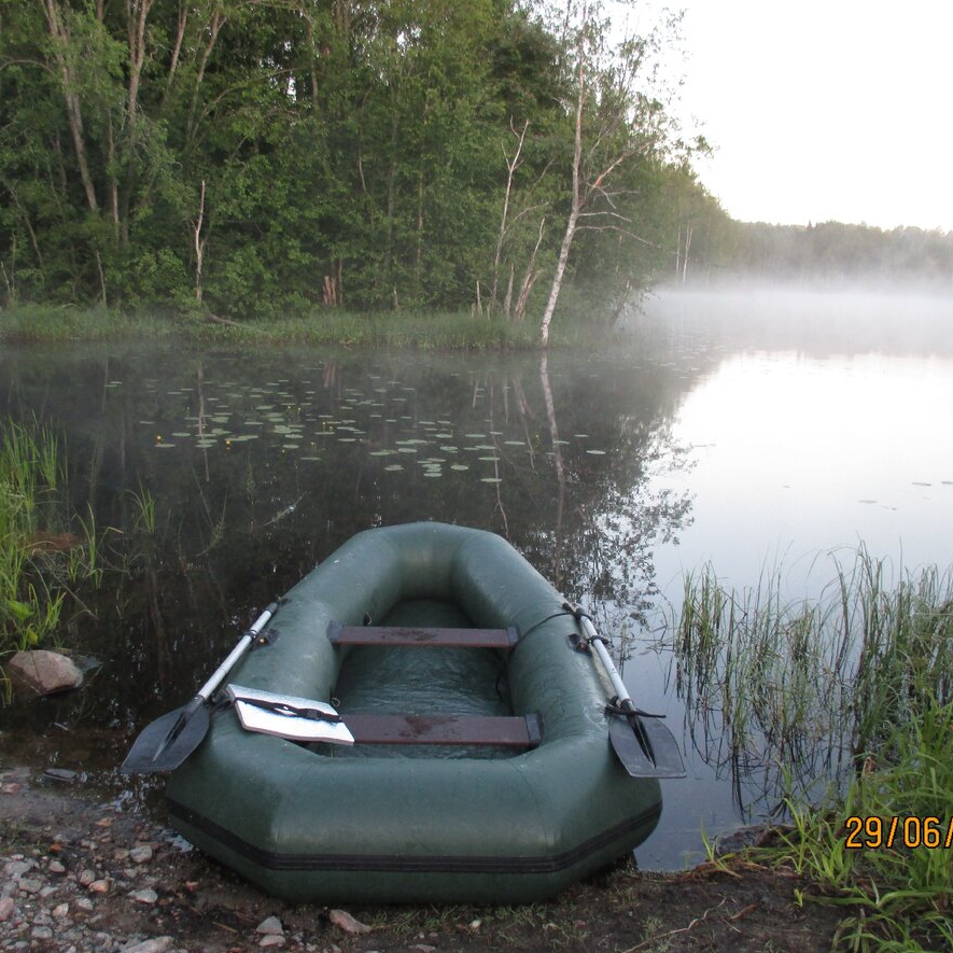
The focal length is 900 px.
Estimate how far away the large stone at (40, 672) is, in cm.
339.5
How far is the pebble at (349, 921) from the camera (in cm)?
213.5
